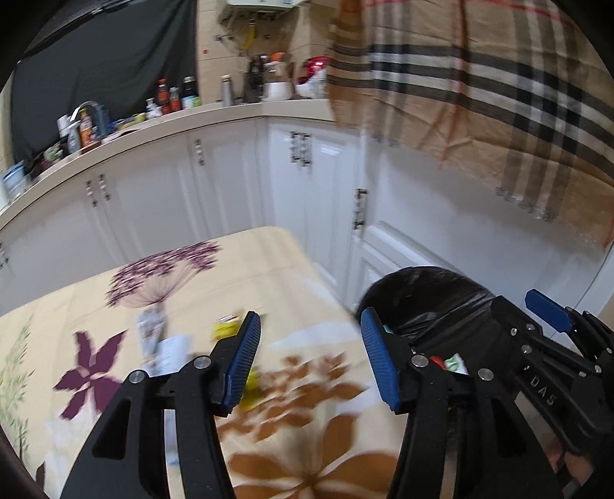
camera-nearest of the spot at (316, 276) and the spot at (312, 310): The spot at (312, 310).
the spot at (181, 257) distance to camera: 11 in.
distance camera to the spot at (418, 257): 20 in.
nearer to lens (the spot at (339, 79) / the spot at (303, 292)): The spot at (303, 292).
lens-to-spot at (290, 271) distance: 10 in.
